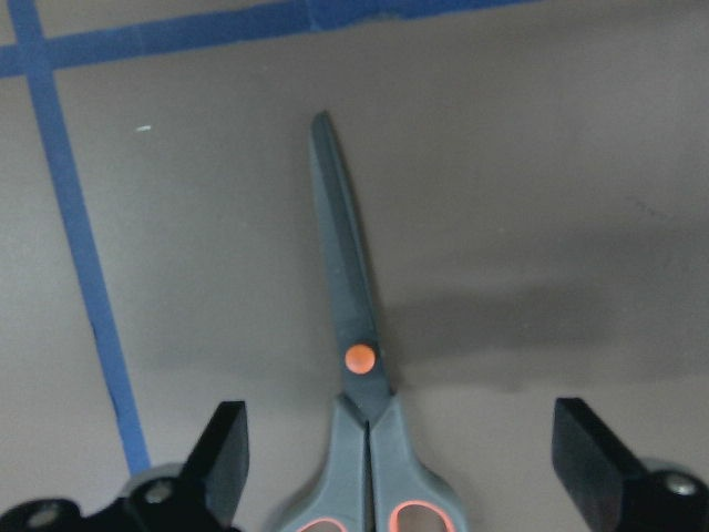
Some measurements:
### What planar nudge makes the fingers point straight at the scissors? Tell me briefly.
Shift it 0.006 m left and 0.019 m down.

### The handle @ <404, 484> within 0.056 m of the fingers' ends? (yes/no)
yes

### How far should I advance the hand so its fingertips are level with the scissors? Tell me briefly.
Close to 0.020 m.

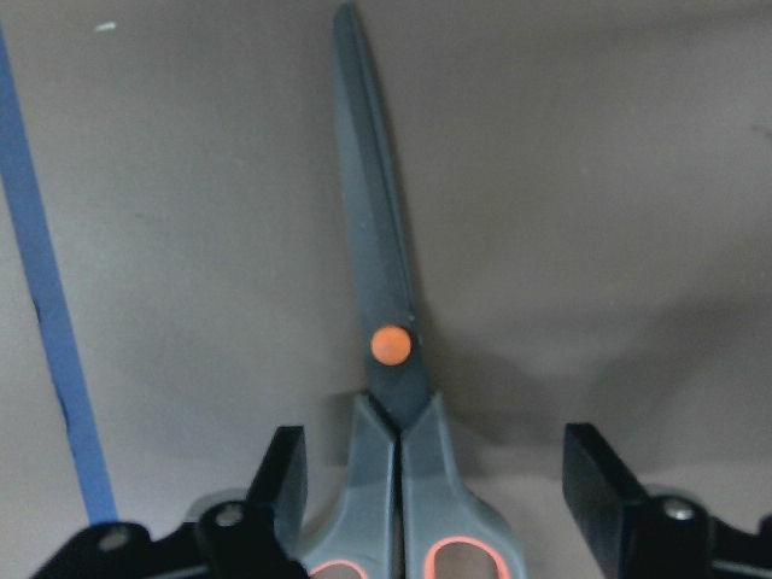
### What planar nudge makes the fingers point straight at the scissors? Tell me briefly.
Shift it 0.009 m left and 0.013 m up.

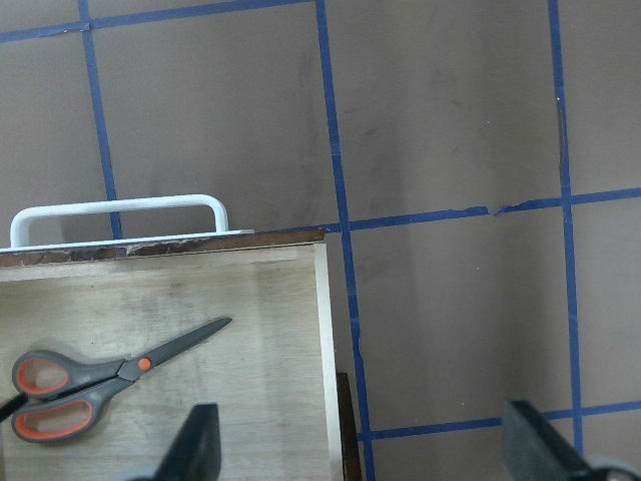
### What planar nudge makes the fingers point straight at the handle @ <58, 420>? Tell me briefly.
Shift it 0.227 m left and 0.107 m down.

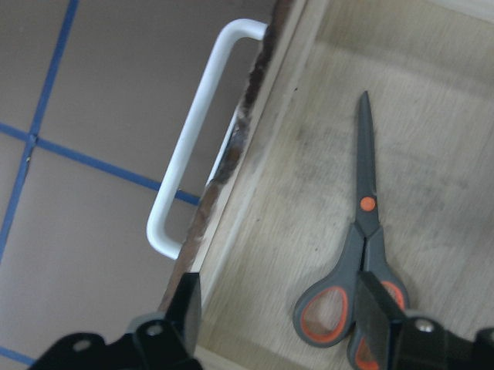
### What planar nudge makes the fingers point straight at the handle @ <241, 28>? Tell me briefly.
Shift it 0.017 m left and 0.149 m up.

